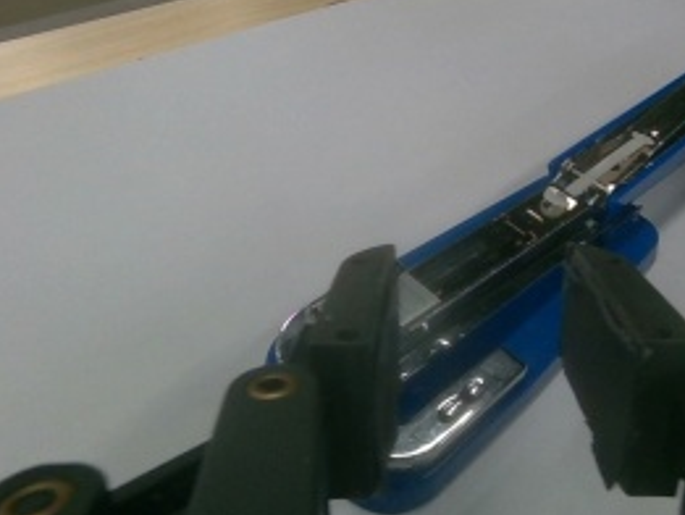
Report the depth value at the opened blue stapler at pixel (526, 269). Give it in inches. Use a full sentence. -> The camera is separated from the opened blue stapler at pixel (526, 269) by 6.0 inches.
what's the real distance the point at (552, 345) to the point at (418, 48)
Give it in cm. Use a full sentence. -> Taking depth into account, the point at (552, 345) and the point at (418, 48) are 19.4 centimeters apart.
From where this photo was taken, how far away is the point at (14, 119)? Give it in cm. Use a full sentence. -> Seen from the camera, the point at (14, 119) lies at a depth of 24.5 centimeters.
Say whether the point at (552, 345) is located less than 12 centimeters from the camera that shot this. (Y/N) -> N
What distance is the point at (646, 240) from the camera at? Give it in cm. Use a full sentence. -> Measured from the camera, the point at (646, 240) is 17.8 centimeters away.
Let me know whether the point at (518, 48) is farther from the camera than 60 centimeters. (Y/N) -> N
